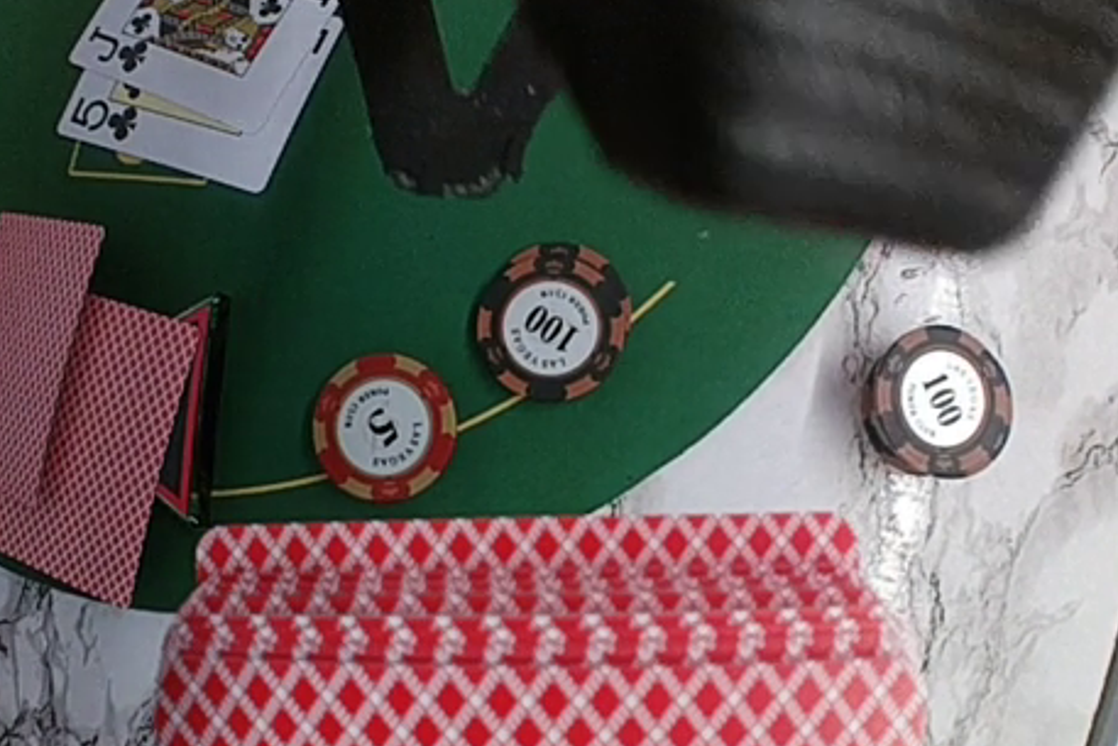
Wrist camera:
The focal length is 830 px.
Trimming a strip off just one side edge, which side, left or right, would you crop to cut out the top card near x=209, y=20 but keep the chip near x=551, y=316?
Left.
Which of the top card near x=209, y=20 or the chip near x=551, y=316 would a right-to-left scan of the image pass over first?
The chip.
